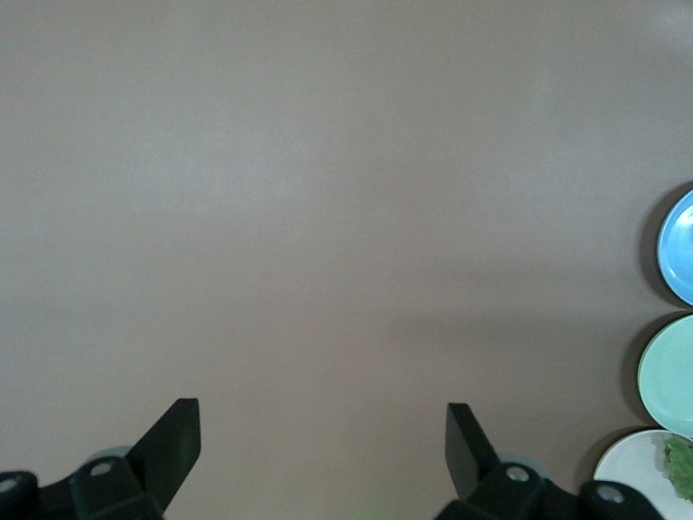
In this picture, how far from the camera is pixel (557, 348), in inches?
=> 25.5
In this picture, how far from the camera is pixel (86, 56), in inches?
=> 24.0
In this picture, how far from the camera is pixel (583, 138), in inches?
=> 24.0
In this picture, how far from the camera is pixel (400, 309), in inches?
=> 25.4
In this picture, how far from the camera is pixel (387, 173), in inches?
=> 24.5
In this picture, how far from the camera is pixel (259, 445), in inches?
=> 26.7
